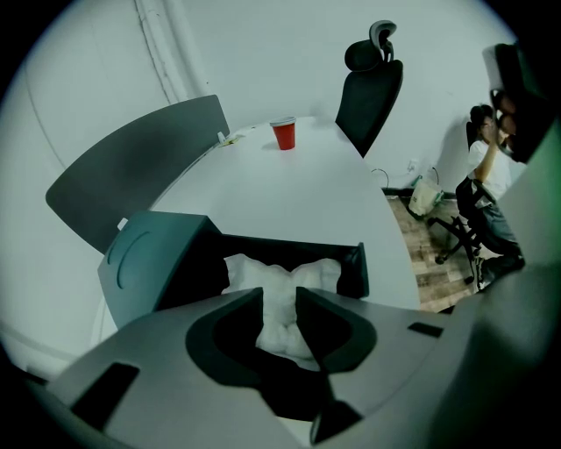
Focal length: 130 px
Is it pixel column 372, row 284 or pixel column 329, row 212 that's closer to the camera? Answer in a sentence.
The nearer one is pixel column 372, row 284.
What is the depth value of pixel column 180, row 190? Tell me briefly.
Looks like 0.346m.
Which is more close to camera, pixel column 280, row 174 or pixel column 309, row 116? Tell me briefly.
Looks like pixel column 280, row 174.
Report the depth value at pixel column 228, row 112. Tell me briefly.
Approximately 0.713m.
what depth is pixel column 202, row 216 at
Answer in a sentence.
That's 0.125m.
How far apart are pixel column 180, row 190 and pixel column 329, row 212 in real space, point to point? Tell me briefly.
About 0.422m.
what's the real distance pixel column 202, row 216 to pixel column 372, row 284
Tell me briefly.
Approximately 0.195m.
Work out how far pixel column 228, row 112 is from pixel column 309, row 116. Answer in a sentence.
It's about 0.552m.
